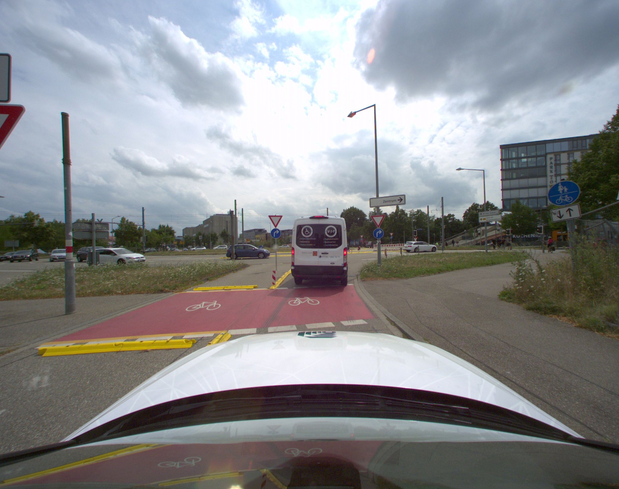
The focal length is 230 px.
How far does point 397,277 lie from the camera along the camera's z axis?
999 centimetres

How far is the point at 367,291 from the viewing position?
24.8ft

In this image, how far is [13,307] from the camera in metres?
6.24

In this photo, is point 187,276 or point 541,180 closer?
point 187,276

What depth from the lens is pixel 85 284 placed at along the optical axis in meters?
9.16

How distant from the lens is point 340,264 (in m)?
7.75

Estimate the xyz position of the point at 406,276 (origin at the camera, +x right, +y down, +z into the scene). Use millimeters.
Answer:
(4278, 1374, 10130)

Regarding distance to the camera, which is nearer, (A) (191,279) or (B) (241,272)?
(A) (191,279)

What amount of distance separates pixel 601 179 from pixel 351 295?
104ft

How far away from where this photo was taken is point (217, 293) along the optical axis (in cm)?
729

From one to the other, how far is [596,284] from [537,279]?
130 centimetres

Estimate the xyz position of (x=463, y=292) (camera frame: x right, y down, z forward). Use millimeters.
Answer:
(4362, 1350, 6508)

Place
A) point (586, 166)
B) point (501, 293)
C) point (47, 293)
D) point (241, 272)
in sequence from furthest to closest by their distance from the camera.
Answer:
1. point (586, 166)
2. point (241, 272)
3. point (47, 293)
4. point (501, 293)

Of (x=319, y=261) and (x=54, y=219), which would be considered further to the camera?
(x=54, y=219)

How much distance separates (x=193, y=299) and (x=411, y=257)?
17.1 metres

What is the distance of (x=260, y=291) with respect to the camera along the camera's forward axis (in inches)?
300

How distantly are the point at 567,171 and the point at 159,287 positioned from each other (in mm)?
37468

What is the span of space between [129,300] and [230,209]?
10.1m

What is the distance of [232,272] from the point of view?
502 inches

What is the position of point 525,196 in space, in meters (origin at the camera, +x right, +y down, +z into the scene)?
(61.73, -13.57, 65.10)

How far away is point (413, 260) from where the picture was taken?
1652cm

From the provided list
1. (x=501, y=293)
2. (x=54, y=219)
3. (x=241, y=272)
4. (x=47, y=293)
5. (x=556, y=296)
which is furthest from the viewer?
(x=54, y=219)

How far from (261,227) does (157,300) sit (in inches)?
302
